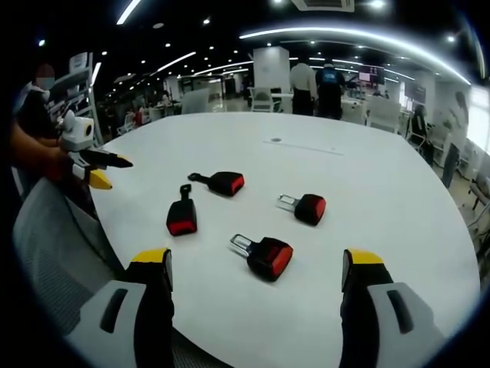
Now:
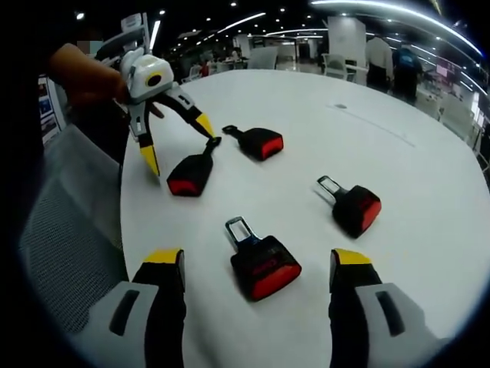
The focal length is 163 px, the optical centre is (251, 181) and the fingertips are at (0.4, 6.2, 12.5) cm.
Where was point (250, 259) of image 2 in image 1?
[259, 254]
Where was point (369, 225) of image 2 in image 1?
[322, 215]
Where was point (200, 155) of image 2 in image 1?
[180, 201]
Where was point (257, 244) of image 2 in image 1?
[259, 245]
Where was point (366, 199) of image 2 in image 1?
[314, 200]
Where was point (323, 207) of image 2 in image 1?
[287, 214]
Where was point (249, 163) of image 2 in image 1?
[222, 200]
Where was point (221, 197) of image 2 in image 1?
[213, 228]
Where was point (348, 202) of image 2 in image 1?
[302, 206]
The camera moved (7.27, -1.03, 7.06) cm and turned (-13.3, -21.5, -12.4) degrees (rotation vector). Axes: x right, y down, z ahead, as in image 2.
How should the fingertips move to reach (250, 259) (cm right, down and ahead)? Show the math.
Match in image 1: (259, 254)
Lens distortion: small
With the camera's turn undone = (259, 254) rotated by (13.3, 21.5, 12.4) degrees = (309, 222)
Disparity in x = 309 - 250 = 59 px
Pixels from centre = 309 - 251 = 58 px
Depth = (focal length * move right - pixels from centre * move ahead) / disparity = (163 * 7.27 - 58 * 7.06) / 59 = (1185.01 - 409.48) / 59 = 775.53 / 59 = 13.1 cm
Right of the camera: about -0.1 cm
Down from the camera: about 6.8 cm
Offset = (right, down, depth) - fingertips = (-0.1, 6.8, 13.1) - (0.4, 6.2, 12.5) = (-0.5, 0.6, 0.6) cm
Would closing now pinch that exact spot? maybe
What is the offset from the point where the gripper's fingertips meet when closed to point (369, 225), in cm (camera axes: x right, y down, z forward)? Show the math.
Match in image 1: (322, 215)
Lens distortion: too large to triangulate
Depth by eye: about 14.7 cm
Right of the camera: about 13.7 cm
Down from the camera: about 5.1 cm
Offset = (right, down, depth) - fingertips = (13.7, 5.1, 14.7) - (0.4, 6.2, 12.5) = (13.3, -1.1, 2.2) cm
Would closing now pinch that exact spot? no
